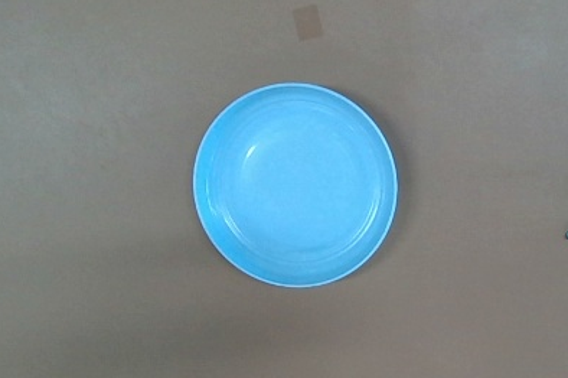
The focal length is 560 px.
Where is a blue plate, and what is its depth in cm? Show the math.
Location: (294, 169)
Edge pixels: (193, 184), (397, 184)
Size in pixels = 397 - 193 = 204 px
Real size ≈ 19.6 cm
Distance = focal length * real size / size in pixels = 560 * 19.6 / 204 = 53.8 cm
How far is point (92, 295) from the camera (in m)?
0.592
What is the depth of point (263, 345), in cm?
59.8
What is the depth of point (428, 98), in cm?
54.2
